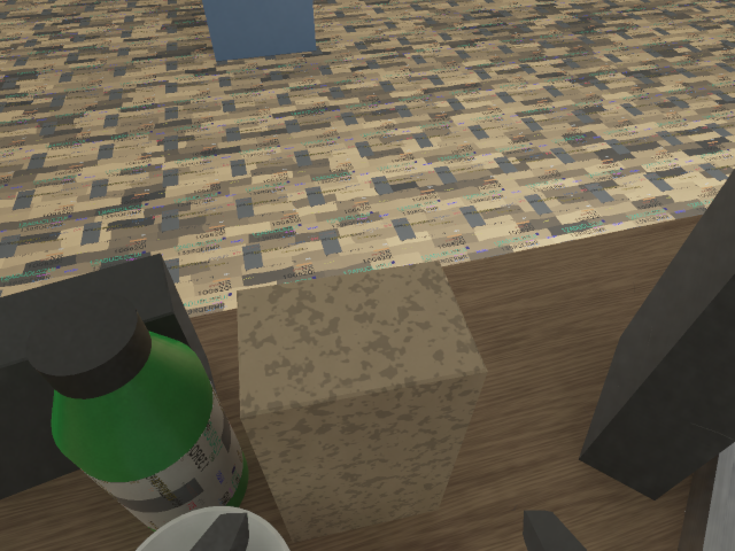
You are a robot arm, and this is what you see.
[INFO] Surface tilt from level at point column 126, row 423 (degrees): 64
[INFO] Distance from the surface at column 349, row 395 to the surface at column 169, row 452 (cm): 7.3
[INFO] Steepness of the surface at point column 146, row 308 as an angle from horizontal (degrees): 0
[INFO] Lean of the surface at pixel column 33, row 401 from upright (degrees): 0
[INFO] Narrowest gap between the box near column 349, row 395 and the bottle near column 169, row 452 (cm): 1.8
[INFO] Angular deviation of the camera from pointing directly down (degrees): 43
